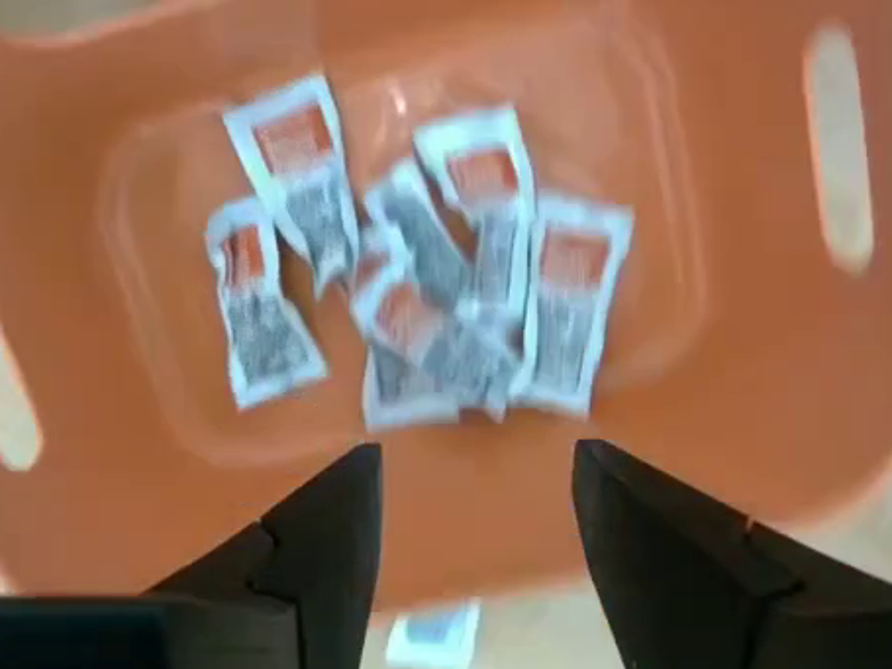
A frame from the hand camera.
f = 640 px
Operator: If the arm on the image's left takes whichever of the two is further left, which does it take, the thin white packet located at (275, 352) or the paper packet located at (583, 228)?
Robot: the thin white packet
Operator: If I tell someone standing where the camera is to look left of the paper packet located at (583, 228) to find the thin white packet located at (275, 352), is that correct advice?
Robot: yes
